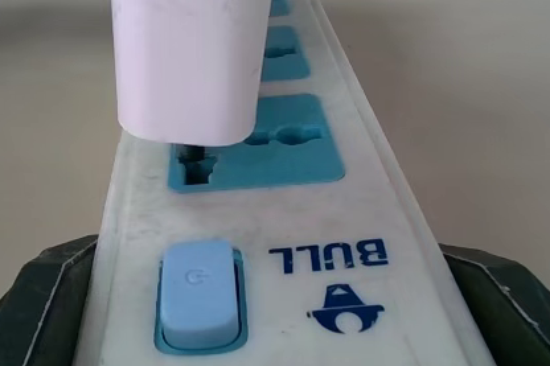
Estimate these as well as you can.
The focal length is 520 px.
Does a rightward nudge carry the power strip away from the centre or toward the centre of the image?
Away from the centre
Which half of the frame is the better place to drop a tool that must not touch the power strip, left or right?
Left
